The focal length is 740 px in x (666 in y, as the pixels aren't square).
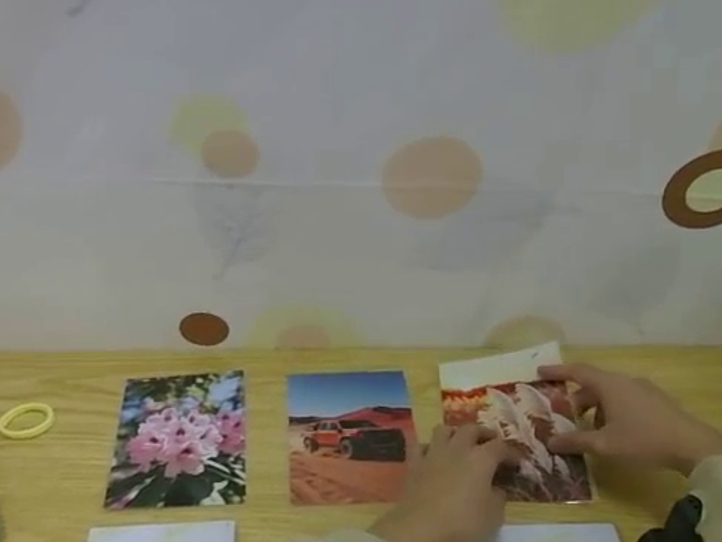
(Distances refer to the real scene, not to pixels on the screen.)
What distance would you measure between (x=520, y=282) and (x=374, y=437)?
0.191m

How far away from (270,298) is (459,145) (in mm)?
211

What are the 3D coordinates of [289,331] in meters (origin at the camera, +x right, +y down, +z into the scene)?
(-0.066, 0.061, 0.663)

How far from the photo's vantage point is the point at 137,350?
0.664 meters

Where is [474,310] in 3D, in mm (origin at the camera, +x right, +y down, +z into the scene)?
(98, 39, 651)

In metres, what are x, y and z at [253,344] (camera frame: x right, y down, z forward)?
(-0.099, 0.075, 0.664)

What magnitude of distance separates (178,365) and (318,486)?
0.644 feet

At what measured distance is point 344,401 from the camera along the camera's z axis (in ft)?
1.999

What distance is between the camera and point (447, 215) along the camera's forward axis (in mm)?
586

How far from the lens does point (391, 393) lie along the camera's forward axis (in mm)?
623

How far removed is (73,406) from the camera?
59.8 cm

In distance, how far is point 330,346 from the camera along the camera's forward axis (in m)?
0.679

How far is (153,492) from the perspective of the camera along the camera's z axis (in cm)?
52.3

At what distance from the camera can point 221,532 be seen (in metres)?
0.493

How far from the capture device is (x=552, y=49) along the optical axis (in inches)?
19.88
